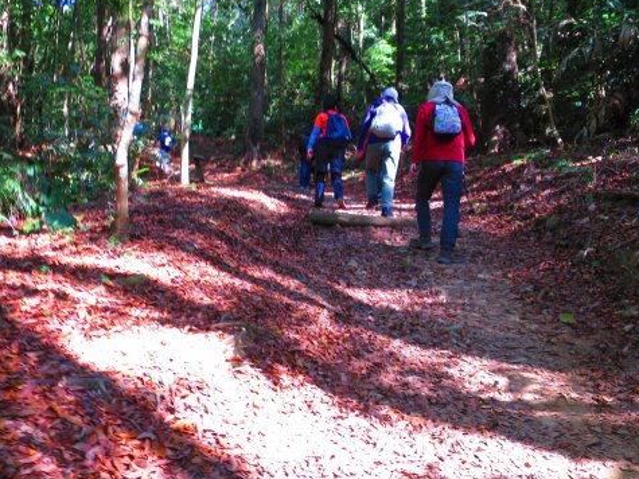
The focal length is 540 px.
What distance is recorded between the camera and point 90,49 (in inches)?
1096

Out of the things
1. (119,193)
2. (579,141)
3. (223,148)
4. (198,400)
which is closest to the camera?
(198,400)

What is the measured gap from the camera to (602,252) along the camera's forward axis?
5879 millimetres

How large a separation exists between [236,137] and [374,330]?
27.5 m

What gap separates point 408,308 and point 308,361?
1.68m

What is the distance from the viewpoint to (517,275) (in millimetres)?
6274

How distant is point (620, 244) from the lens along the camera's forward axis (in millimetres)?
5737

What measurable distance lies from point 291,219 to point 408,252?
2060 mm

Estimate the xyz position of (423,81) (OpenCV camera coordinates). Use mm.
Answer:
(4225, -6443, 21665)

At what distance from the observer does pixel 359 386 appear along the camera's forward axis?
13.2 feet

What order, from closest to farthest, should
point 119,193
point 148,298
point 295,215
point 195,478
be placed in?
point 195,478 < point 148,298 < point 119,193 < point 295,215

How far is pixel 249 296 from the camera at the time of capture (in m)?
4.96

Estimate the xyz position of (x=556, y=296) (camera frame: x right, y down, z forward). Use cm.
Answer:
(246, 59, 557)

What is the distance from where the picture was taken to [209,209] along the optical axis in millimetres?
7532

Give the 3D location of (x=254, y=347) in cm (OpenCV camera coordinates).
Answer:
(-48, 81, 407)

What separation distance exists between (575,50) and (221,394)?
9.95 metres

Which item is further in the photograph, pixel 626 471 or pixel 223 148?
pixel 223 148

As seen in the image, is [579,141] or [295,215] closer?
[295,215]

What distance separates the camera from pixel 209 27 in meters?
32.0

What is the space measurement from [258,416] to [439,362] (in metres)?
1.74

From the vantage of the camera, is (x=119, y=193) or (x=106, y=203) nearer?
(x=119, y=193)

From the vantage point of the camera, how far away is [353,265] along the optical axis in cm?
665

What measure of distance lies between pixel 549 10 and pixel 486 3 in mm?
2806
